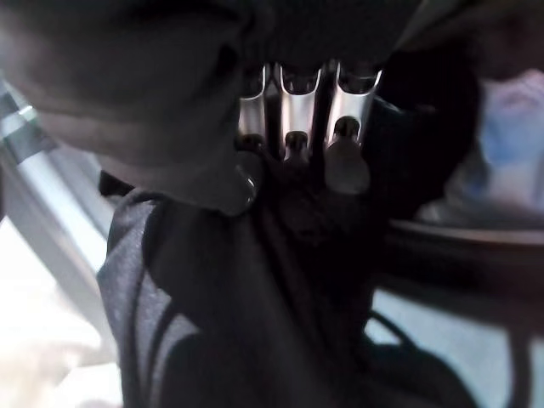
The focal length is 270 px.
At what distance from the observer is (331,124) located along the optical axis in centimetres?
10.3

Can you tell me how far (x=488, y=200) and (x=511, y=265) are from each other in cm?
3.2

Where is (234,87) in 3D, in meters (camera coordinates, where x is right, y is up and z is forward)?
(-0.006, 0.032, 0.066)

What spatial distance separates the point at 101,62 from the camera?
0.045 meters

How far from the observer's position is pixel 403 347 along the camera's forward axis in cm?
11.5

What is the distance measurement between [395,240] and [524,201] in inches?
2.26

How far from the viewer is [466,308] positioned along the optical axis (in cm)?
11.7

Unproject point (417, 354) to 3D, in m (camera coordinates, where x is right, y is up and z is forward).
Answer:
(0.067, -0.058, 0.114)

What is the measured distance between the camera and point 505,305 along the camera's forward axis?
113 mm

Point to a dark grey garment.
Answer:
(213,297)

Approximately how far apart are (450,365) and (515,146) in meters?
0.104

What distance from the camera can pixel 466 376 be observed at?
0.109m

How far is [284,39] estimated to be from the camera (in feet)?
0.214

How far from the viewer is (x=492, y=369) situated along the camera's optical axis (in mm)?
107

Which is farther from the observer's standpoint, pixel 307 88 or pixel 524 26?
pixel 524 26

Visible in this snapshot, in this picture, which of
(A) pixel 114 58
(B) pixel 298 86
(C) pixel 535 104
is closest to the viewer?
(A) pixel 114 58

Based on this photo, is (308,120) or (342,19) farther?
(308,120)
